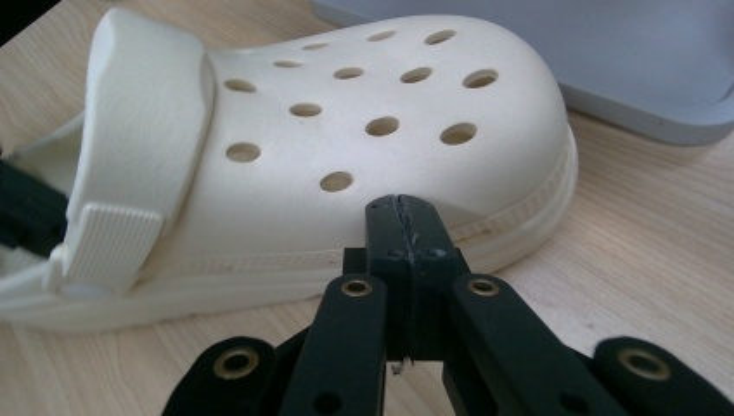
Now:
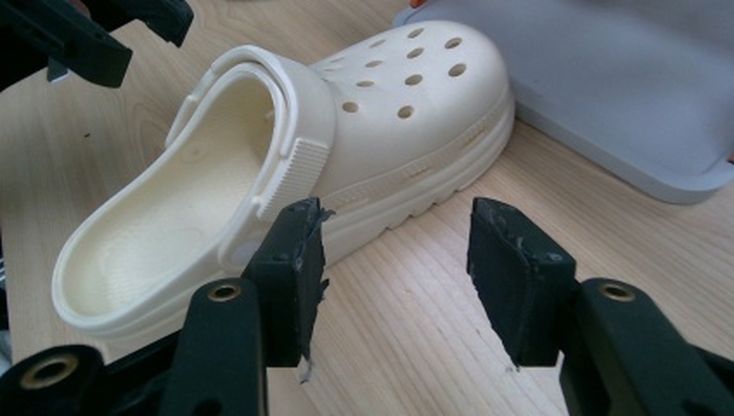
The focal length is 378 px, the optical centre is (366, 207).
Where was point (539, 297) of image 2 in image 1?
on the gripper
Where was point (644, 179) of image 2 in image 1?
[650, 121]
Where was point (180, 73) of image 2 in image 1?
[66, 98]
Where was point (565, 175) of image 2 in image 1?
hidden
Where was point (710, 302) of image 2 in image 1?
out of view
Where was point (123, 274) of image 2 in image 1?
out of view
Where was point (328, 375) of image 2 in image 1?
out of view
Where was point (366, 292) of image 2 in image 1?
hidden
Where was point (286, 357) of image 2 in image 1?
on the gripper
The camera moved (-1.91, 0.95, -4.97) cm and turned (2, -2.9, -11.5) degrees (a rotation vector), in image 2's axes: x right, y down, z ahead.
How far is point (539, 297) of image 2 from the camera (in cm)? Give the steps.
In image 1: it moves with the camera, so can't triangulate
Estimated depth ~ 7.2 cm
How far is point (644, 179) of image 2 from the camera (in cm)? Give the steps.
In image 1: (650, 121)
Lens distortion: small
With the camera's turn undone = (650, 121) rotated by (-2, 2.9, 11.5) degrees = (690, 194)
Parallax in x = 690 - 644 = 46 px
Pixels from centre = 690 - 366 = 324 px
Depth = (focal length * move right - pixels from centre * move ahead) / parallax = (378 * (-1.91) - 324 * (-4.97)) / 46 = (-721.98 - (-1610.28)) / 46 = 888.3 / 46 = 19.3 cm
